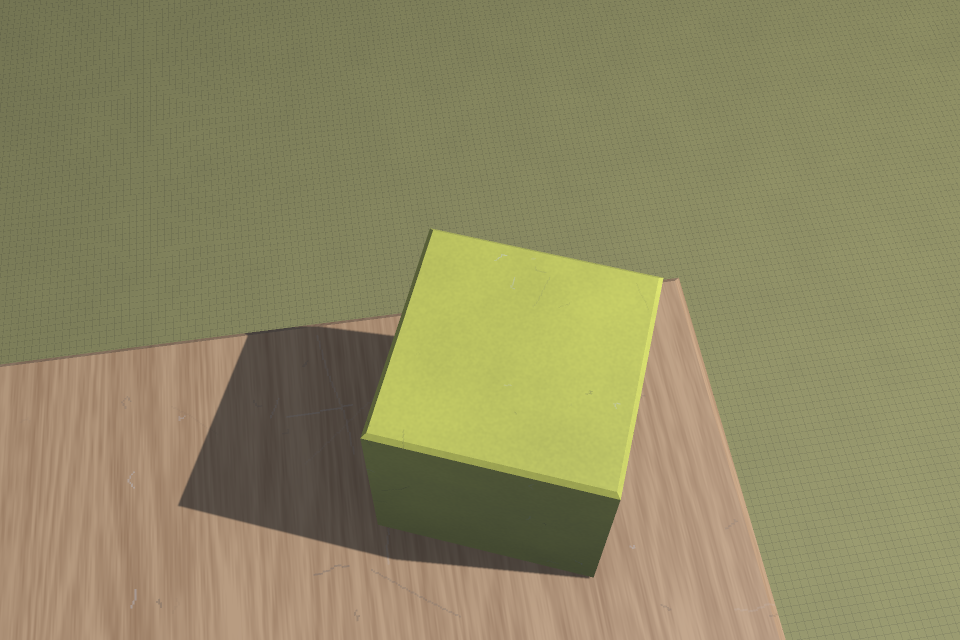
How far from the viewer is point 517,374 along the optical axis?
0.722ft

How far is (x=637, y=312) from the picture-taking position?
0.228 meters

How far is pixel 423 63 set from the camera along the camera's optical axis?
1.439 metres

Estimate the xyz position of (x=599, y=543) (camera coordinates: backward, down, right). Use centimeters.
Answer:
(-23.1, 4.8, 2.6)

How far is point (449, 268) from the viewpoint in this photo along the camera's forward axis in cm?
23.3

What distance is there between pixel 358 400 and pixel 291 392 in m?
0.017

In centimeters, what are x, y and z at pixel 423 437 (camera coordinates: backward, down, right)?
(-21.3, 2.3, -1.1)

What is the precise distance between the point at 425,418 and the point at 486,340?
0.071 ft

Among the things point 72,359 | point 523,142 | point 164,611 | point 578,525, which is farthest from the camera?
point 523,142

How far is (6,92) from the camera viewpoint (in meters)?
1.404

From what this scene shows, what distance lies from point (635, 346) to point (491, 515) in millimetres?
48

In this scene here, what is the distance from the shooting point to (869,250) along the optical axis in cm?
129.6

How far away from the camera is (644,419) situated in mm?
273

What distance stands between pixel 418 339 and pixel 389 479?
31 mm

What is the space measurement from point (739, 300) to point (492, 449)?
109.0 cm

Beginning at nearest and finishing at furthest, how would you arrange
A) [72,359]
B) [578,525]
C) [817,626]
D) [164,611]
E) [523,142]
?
[578,525]
[164,611]
[72,359]
[817,626]
[523,142]

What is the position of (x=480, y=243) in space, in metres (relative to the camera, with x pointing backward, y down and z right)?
(-0.236, -0.017, 0.000)

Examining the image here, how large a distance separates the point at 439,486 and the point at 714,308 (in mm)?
1065

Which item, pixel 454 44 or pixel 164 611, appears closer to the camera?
pixel 164 611

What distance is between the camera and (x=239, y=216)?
51.55 inches

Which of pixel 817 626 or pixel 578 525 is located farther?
pixel 817 626

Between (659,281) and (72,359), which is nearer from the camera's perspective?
(659,281)

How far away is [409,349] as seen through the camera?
0.223 metres
